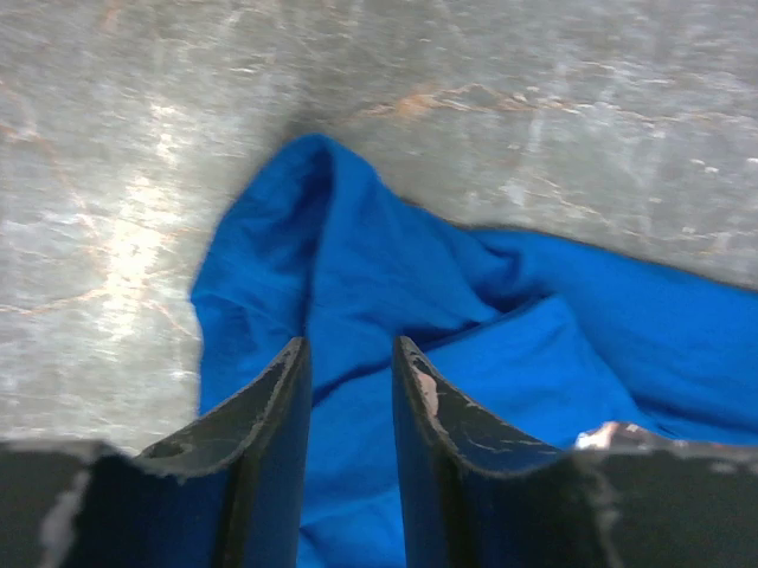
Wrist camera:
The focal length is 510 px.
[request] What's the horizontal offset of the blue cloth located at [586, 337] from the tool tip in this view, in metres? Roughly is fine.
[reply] 0.13m right
